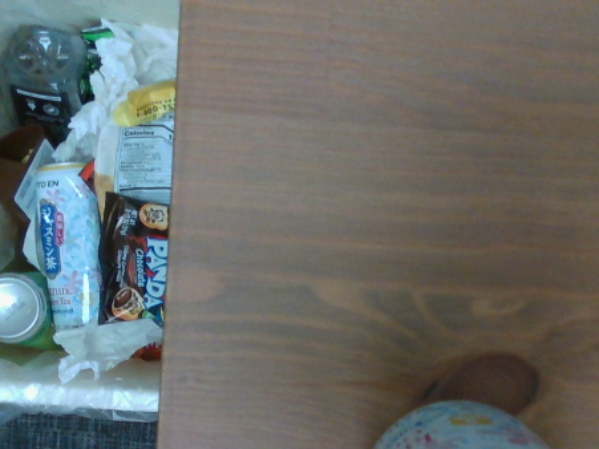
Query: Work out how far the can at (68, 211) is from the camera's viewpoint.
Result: 26.3 inches.
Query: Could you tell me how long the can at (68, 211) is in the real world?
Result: 5.4 inches.
